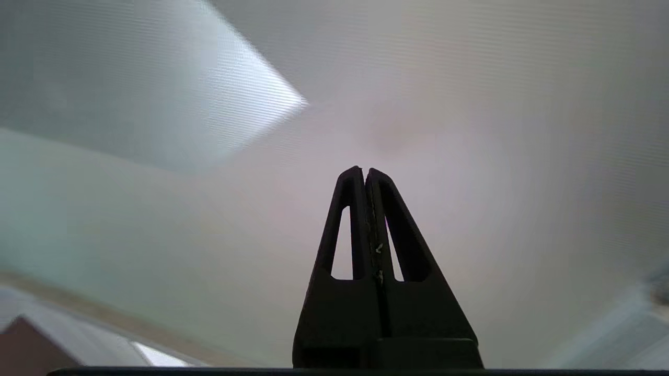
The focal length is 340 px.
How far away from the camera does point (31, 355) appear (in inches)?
20.60

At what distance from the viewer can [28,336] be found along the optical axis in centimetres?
51.1

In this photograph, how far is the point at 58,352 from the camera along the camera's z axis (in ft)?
1.84

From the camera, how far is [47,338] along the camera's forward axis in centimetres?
54.0

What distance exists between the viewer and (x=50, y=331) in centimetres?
54.0
